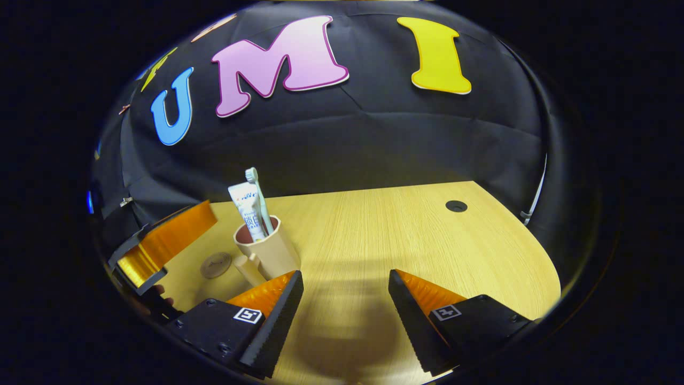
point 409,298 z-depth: 0.089 m
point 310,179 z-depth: 0.487 m
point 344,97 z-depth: 0.329 m
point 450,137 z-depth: 0.364 m
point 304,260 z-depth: 0.279 m
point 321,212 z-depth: 0.418 m
